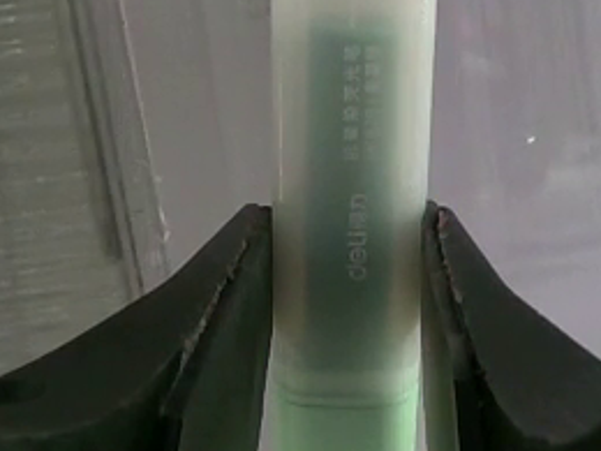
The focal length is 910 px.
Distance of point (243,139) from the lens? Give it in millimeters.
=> 313 mm
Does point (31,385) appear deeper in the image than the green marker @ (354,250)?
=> no
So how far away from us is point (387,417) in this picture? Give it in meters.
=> 0.14 m
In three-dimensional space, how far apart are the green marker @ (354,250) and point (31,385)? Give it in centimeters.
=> 6 cm
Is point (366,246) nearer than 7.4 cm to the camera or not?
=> no
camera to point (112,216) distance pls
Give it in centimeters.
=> 14 cm
